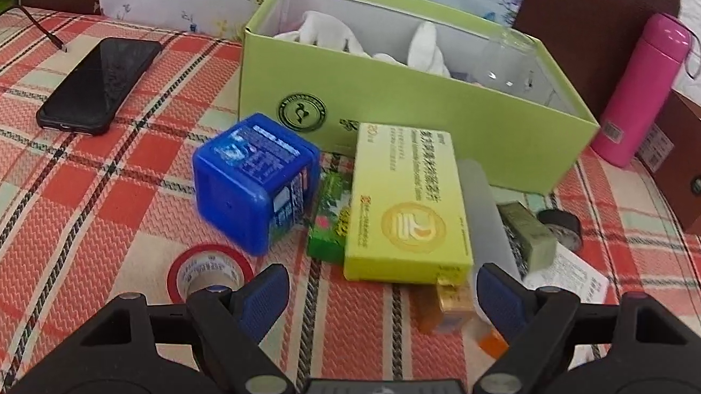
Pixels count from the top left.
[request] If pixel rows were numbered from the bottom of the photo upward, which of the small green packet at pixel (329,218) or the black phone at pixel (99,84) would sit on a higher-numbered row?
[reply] The black phone.
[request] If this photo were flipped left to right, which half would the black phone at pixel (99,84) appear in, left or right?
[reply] Right.
